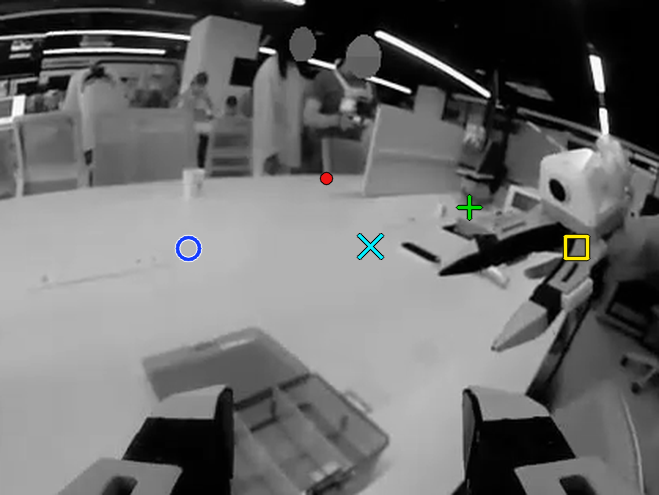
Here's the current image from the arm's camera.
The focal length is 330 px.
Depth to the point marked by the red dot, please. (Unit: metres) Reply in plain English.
Looks like 1.516 m.
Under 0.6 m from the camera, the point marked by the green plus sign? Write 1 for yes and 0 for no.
0
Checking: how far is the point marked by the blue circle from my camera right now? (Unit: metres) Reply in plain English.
The depth is 0.640 m.
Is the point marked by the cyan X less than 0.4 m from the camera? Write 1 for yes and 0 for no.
0
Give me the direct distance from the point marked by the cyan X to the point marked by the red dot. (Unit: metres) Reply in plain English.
Just about 0.764 m.
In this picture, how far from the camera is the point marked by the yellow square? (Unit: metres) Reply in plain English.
0.230 m, roughly.
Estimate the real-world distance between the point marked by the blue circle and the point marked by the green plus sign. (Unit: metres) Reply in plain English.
That's roughly 1.307 m.
